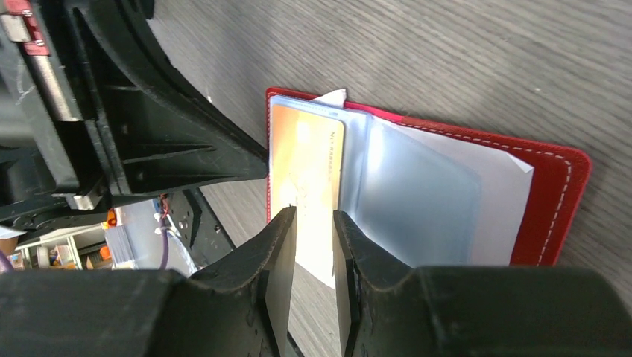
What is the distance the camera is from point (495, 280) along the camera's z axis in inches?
1.32

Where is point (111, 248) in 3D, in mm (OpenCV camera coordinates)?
(-454, 150, 702)

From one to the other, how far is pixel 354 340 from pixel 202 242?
0.987 ft

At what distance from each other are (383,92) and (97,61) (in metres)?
0.13

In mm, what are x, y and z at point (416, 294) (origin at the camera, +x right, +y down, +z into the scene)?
(11, 13, 37)

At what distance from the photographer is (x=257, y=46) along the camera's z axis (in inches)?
7.71

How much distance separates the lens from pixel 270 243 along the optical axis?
3.88 inches

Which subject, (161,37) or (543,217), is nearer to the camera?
(543,217)

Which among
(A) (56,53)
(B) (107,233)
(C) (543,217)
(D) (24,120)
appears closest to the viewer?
(C) (543,217)

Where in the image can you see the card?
(305,159)

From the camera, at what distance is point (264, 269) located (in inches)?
3.10

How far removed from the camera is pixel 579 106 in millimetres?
87

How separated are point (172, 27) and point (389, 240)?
0.27 m

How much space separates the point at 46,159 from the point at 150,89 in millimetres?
58

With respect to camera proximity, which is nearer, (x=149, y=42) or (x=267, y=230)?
(x=267, y=230)

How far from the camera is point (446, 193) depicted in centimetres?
11.9

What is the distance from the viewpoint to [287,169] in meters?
0.18

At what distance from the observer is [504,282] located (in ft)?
0.11
